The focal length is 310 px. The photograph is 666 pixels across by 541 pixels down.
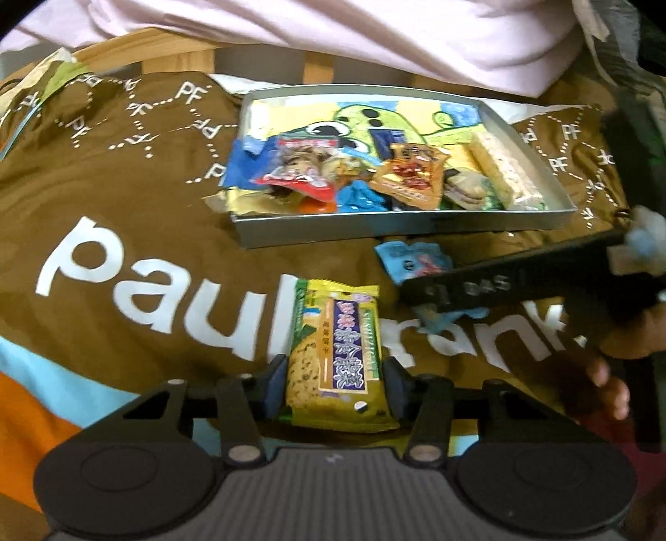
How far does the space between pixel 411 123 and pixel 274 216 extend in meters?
0.27

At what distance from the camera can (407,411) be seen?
0.322 ft

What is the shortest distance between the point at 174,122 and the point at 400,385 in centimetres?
33.6

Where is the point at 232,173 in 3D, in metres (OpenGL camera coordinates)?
(-0.084, 0.094, -0.228)

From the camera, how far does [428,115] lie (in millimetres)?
372

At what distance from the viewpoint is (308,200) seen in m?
0.23

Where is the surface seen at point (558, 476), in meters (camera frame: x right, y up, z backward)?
(0.046, -0.039, -0.042)

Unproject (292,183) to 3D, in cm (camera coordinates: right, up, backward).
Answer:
(-3.2, 7.7, -21.4)

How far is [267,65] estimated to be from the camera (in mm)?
382

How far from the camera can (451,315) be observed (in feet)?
0.68

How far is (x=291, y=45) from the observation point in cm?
33.5

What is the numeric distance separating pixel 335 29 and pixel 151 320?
432 millimetres

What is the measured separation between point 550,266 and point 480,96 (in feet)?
1.55

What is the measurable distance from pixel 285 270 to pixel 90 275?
13.6 cm

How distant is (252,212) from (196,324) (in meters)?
0.09

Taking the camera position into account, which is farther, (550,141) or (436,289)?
(550,141)

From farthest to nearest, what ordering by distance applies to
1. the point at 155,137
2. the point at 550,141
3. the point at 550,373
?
the point at 550,141, the point at 155,137, the point at 550,373

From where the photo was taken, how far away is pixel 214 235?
0.722 feet

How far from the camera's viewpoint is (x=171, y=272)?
0.19 meters

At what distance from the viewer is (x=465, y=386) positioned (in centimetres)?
15.2

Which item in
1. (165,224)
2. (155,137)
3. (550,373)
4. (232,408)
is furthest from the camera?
(155,137)

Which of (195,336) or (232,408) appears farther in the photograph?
(195,336)

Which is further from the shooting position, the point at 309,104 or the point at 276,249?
the point at 309,104
